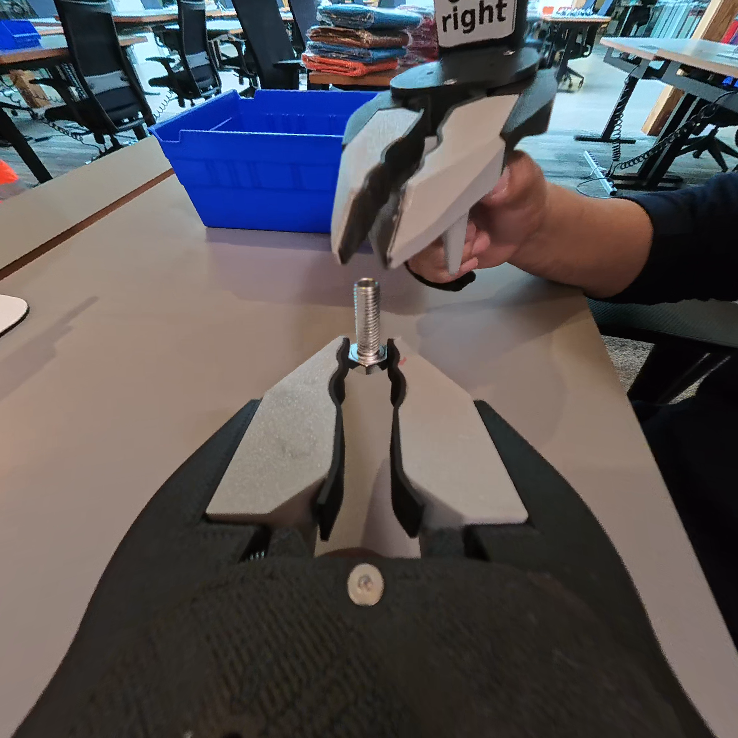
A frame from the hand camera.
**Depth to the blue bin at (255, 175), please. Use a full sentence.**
Relative to the camera, the blue bin at (255, 175) sits at a depth of 32.7 cm.

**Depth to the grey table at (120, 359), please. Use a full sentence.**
Relative to the camera, the grey table at (120, 359) sits at a depth of 24.8 cm.

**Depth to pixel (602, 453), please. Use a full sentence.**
Relative to the camera, pixel (602, 453) sits at a depth of 19.5 cm.

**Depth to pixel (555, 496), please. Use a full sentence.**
Relative to the camera, pixel (555, 496) sits at a depth of 6.8 cm.

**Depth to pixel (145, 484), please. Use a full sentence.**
Relative to the camera, pixel (145, 484) sits at a depth of 18.4 cm.

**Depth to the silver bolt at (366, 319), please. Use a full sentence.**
Relative to the camera, the silver bolt at (366, 319) sits at a depth of 11.8 cm.

